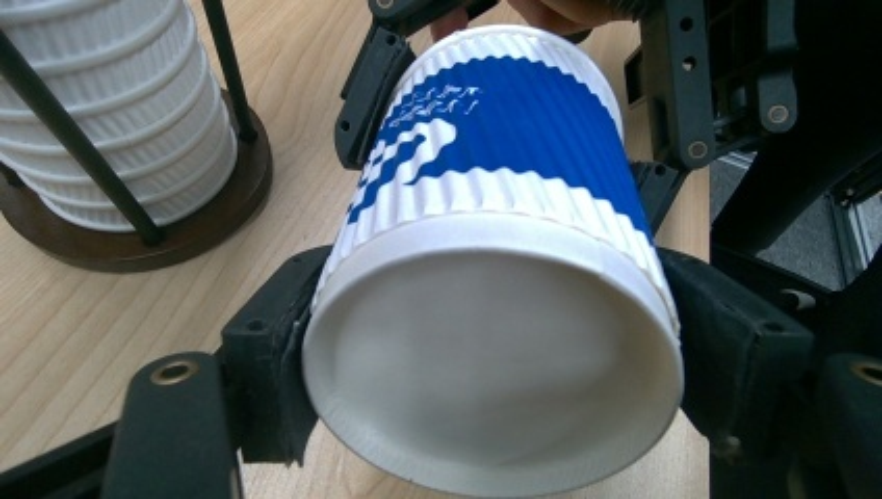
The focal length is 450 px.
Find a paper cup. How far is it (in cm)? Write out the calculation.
Position in the image: (494, 369)
Endpoints: (312, 318), (646, 223)
Span in the image = √((646 − 312)² + (318 − 223)²) = 347 px
Actual span ≈ 5.3 cm
Depth = focal length × actual span / span in the image = 450 × 5.3 / 347 = 6.9 cm
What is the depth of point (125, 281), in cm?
18.2
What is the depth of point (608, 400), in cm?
7.1
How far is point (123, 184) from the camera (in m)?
0.16
